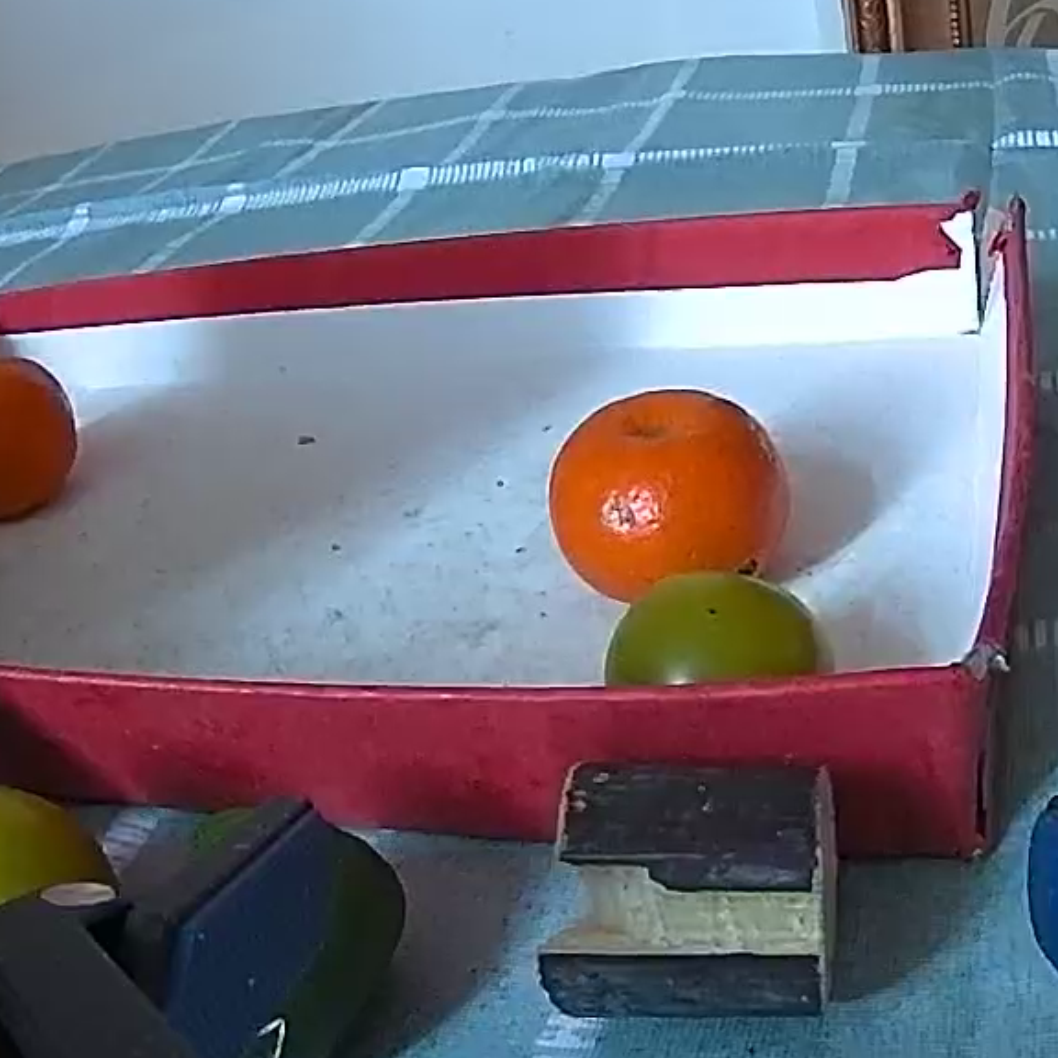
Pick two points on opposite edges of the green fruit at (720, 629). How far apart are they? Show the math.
True size ≈ 3.0 cm
Opposite edges: (616, 629), (816, 629)
Apparent size = 816 - 616 = 200 px
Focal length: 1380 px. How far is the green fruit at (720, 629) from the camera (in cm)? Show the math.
Depth = focal length × true size / apparent size = 1380 × 3.0 / 200 = 20.7 cm
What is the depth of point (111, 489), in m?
0.338
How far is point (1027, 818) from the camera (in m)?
0.199
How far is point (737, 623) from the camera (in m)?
0.202
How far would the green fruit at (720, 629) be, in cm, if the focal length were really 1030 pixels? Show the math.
Depth = focal length × true size / apparent size = 1030 × 3.0 / 200 = 15.4 cm
